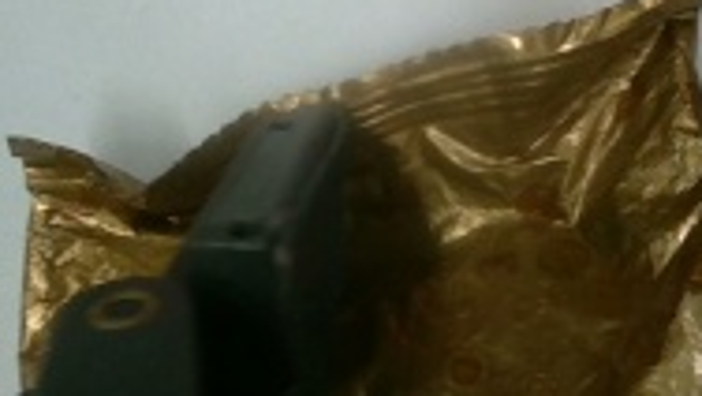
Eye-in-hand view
Question: Range to the crinkled gold packet located at (539,319)?
1) 1.0 centimetres 2) 2.0 centimetres 3) 7.3 centimetres 4) 3.8 centimetres
Answer: 3)

Question: Need depth of point (588,282) from the camera.
1) 4.3 centimetres 2) 7.3 centimetres
Answer: 2)

Question: Is point (255,143) in front of point (349,72), as seen from the camera?
1) Yes 2) No
Answer: 1)

Question: Depth to point (412,35), please.
1) 21.5 centimetres 2) 11.6 centimetres
Answer: 2)

Question: How far back from the lens is point (573,252)?
1) 4.5 centimetres 2) 2.7 centimetres 3) 7.4 centimetres
Answer: 3)

Question: Give me the range from the camera to point (13,375).
1) 23.1 centimetres 2) 11.8 centimetres 3) 45.2 centimetres
Answer: 2)

Question: How far away does point (655,267) sit from the point where this was shot?
1) 7.1 centimetres 2) 3.6 centimetres 3) 0.9 centimetres 4) 1.8 centimetres
Answer: 1)

